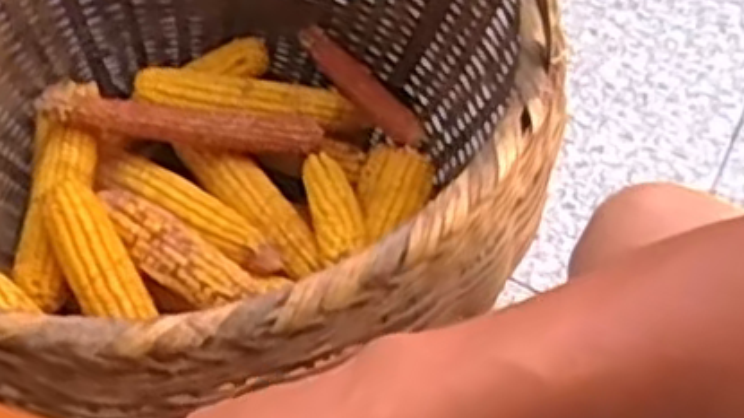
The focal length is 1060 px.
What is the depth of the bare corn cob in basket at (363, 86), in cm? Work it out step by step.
Endpoints: (301, 30), (420, 147)
True size ≈ 15.6 cm
Size in the image = √((420 − 301)² + (147 − 30)²) = 167 px
Distance from the camera = focal length × true size / size in the image = 1060 × 15.6 / 167 = 99.0 cm
